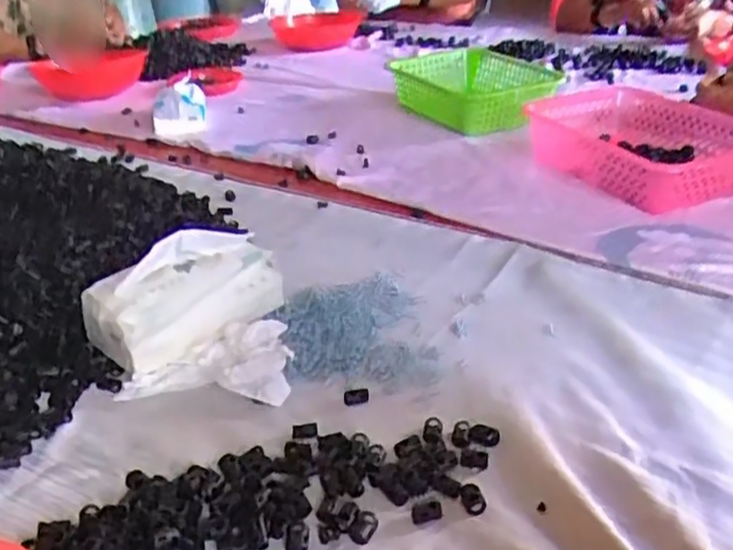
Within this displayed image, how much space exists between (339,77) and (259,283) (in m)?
0.758

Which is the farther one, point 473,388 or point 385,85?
point 385,85

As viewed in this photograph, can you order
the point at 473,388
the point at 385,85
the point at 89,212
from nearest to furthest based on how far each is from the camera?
the point at 473,388
the point at 89,212
the point at 385,85

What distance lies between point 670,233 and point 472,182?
286 mm

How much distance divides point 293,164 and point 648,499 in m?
0.686

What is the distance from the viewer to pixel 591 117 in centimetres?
112.6

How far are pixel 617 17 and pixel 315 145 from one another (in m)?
1.446

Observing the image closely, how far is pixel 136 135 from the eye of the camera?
110.6cm

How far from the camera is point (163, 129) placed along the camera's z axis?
1090 mm

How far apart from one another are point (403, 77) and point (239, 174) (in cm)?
40.4

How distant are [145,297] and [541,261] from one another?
0.419 m

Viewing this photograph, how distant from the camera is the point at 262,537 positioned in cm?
42.9

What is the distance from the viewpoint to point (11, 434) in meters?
0.512

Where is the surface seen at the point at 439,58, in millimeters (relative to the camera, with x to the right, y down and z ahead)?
(171, -504, 1595)

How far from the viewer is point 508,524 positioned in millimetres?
442

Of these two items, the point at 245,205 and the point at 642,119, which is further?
the point at 642,119

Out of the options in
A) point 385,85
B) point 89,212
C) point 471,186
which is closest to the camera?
point 89,212

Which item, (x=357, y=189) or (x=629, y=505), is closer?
(x=629, y=505)

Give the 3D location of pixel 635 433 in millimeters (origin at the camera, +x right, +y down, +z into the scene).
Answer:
(204, 120, 523)

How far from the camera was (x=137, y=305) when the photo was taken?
1.825 feet

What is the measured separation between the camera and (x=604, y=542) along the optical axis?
1.412ft

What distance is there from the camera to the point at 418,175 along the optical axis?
99.4 cm

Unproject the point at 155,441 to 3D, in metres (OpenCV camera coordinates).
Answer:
(-0.159, 0.125, 0.510)
